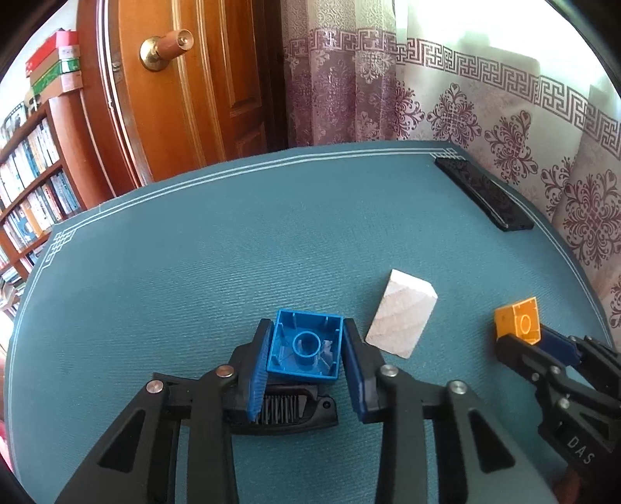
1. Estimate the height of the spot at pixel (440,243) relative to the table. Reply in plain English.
Its height is 0.000 m.
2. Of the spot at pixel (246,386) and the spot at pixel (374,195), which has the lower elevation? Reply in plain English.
The spot at pixel (374,195) is lower.
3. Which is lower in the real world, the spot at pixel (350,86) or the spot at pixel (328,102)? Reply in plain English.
The spot at pixel (328,102) is lower.
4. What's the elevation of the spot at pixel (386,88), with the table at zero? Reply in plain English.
It's 0.092 m up.
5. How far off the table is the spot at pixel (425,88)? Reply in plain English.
It's 0.108 m up.
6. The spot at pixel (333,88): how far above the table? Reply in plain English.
It's 0.079 m up.
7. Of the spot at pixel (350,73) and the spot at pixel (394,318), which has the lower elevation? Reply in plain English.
The spot at pixel (394,318) is lower.
